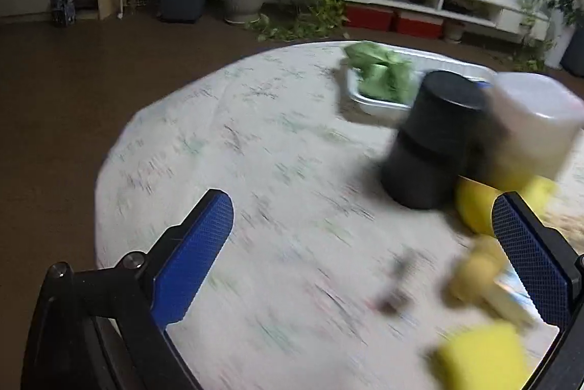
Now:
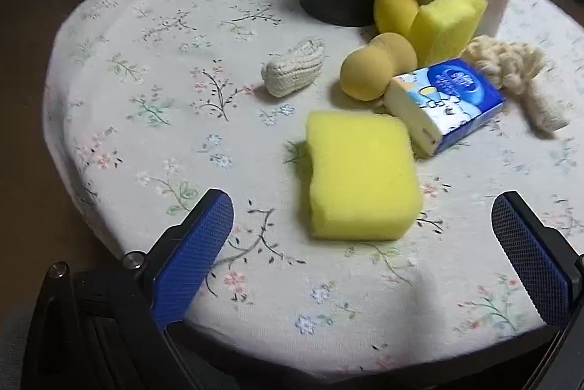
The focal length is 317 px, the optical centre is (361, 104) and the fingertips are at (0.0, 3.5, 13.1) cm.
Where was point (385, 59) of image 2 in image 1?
[490, 269]
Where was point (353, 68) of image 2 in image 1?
[465, 281]
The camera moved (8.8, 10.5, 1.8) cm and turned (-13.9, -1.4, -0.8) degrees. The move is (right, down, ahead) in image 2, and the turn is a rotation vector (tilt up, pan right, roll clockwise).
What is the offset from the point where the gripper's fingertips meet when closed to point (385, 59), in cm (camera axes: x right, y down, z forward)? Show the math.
In image 1: (490, 269)
Lens distortion: too large to triangulate
Depth by eye ≈ 20.7 cm
Right of the camera = (x − centre x) × depth / focal length = (385 − 361) × 20.7 / 317 = 1.6 cm
Down from the camera = (y − centre y) × depth / focal length = (59 − 104) × 20.7 / 317 = -2.9 cm
Offset = (right, down, depth) − fingertips = (1.6, -2.9, 20.7) − (0.0, 3.5, 13.1) = (1.6, -6.4, 7.6) cm
Between the fingers? no
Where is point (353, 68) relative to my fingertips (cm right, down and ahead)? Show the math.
In image 1: (465, 281)
Lens distortion: too large to triangulate
Depth by eye ≈ 20.3 cm
Right of the camera = (x − centre x) × depth / focal length = (353 − 361) × 20.3 / 317 = -0.5 cm
Down from the camera = (y − centre y) × depth / focal length = (68 − 104) × 20.3 / 317 = -2.3 cm
Offset = (right, down, depth) − fingertips = (-0.5, -2.3, 20.3) − (0.0, 3.5, 13.1) = (-0.5, -5.8, 7.2) cm
Between the fingers? no
